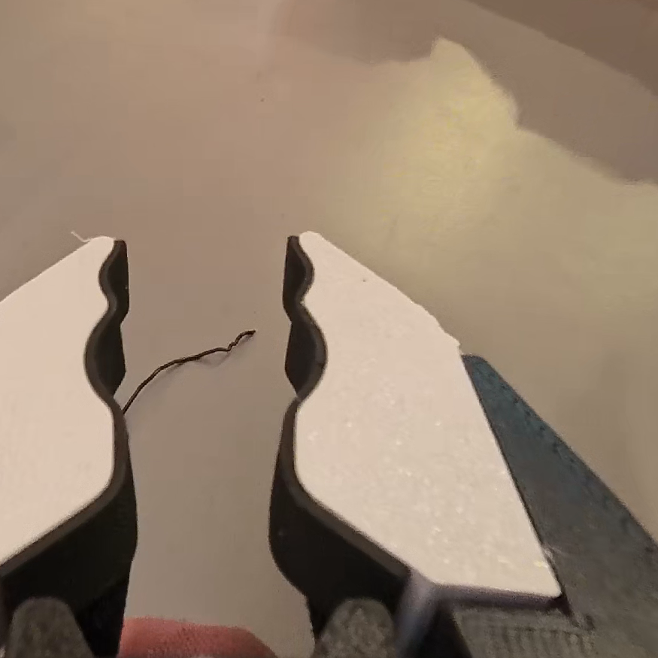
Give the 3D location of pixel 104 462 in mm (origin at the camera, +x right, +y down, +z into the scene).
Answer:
(-28, 16, 72)

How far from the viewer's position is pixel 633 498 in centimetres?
25.4

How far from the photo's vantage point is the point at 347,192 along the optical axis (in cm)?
27.4

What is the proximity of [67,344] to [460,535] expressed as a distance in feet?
0.196

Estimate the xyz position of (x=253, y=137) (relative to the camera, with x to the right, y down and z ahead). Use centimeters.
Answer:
(-3.7, -8.9, 27.2)

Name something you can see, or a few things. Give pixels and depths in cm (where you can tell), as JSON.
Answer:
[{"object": "thin black thread", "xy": [188, 359]}, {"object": "bare grey table", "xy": [109, 54], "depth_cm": 26.9}]

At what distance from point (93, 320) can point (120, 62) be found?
22.6 cm

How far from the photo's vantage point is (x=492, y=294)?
273 millimetres

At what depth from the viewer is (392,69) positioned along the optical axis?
12.23 inches

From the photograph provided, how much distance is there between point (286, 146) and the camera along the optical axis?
0.276m

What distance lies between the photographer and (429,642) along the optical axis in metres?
0.068

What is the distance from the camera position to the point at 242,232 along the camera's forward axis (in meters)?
0.252

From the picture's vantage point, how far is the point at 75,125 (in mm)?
250
